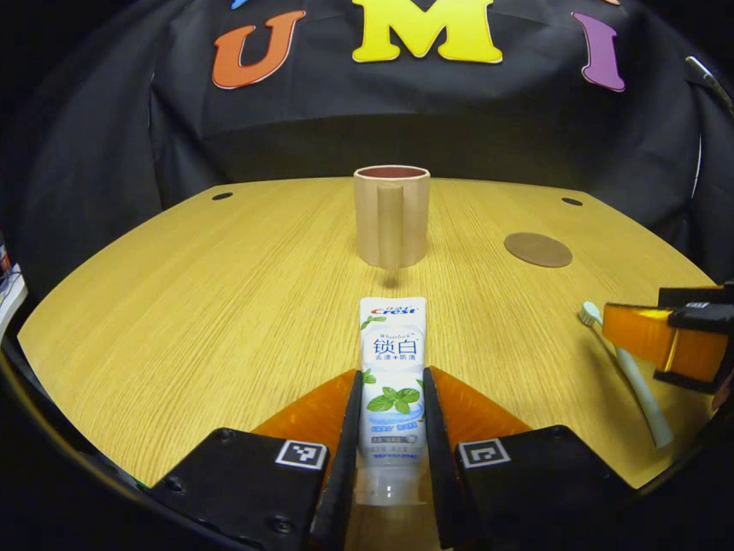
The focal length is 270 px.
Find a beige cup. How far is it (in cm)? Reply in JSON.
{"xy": [391, 186], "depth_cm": 20.0}
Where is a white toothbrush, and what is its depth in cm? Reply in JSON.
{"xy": [589, 316], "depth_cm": 17.8}
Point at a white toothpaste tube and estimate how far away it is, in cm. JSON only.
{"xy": [391, 316], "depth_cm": 15.6}
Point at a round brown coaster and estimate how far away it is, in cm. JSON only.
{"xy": [531, 247], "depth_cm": 30.0}
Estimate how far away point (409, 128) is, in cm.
53.1
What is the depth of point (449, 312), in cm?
20.7
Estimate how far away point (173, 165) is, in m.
0.570
